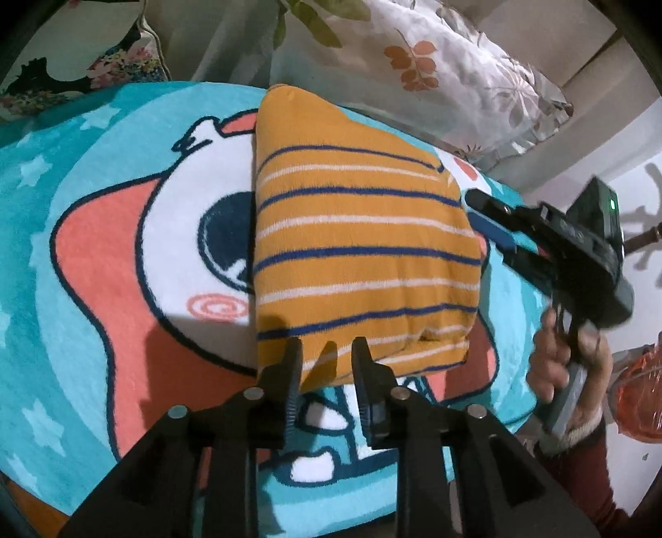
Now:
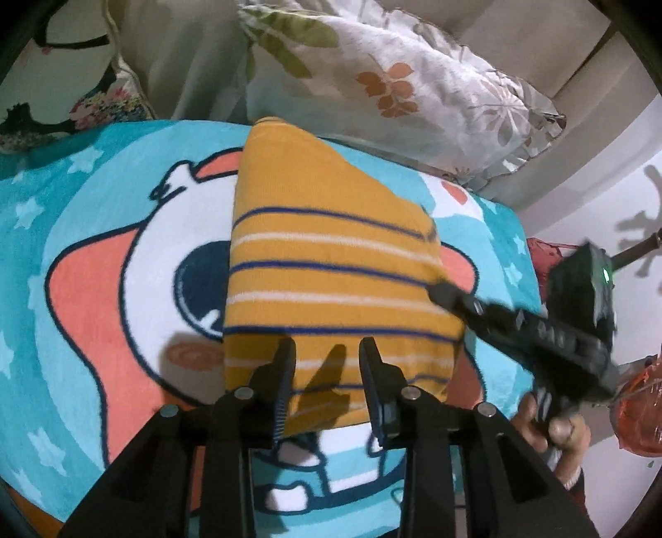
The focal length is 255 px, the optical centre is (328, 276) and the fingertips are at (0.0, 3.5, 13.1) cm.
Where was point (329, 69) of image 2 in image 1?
[359, 41]
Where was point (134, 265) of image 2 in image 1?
[153, 215]
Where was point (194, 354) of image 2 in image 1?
[218, 305]
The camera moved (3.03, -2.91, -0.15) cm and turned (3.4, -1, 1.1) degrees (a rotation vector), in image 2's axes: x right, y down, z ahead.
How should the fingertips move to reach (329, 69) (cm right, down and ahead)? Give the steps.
Match in image 1: (359, 41)
Lens distortion: too large to triangulate
Estimated depth: about 20.4 cm
Right of the camera: about 0.2 cm
Down from the camera: about -22.0 cm
Offset = (right, down, depth) - fingertips = (0.2, -22.0, 20.4) - (0.0, 3.5, 13.1) = (0.2, -25.5, 7.3) cm
Would the fingertips close on that exact spot? no
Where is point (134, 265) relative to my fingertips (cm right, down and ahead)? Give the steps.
Match in image 1: (153, 215)
Lens distortion: too large to triangulate
Estimated depth: about 17.9 cm
Right of the camera: about -17.3 cm
Down from the camera: about -1.0 cm
Offset = (right, down, depth) - fingertips = (-17.3, -1.0, 17.9) - (0.0, 3.5, 13.1) = (-17.3, -4.5, 4.8) cm
Would the fingertips close on that exact spot? no
